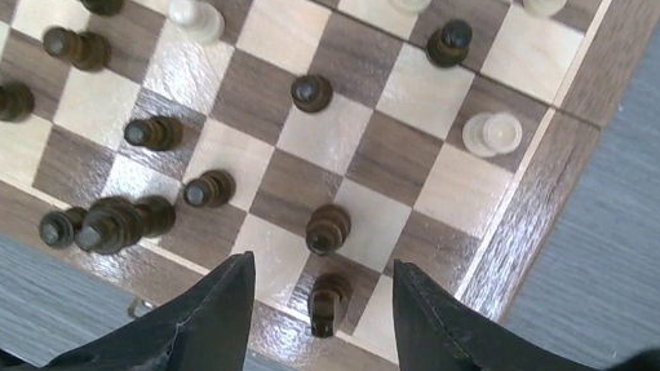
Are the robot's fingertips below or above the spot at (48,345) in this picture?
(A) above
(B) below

(A)

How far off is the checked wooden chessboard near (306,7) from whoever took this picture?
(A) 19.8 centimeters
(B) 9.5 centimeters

(A)

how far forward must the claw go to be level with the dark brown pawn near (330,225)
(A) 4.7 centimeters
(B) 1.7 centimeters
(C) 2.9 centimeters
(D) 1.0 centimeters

(C)

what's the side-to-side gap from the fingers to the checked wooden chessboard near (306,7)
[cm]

0.7 centimeters to the left

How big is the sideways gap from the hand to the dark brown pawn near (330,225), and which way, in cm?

0.3 centimeters to the right

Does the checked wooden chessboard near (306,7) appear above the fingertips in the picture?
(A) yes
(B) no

(A)

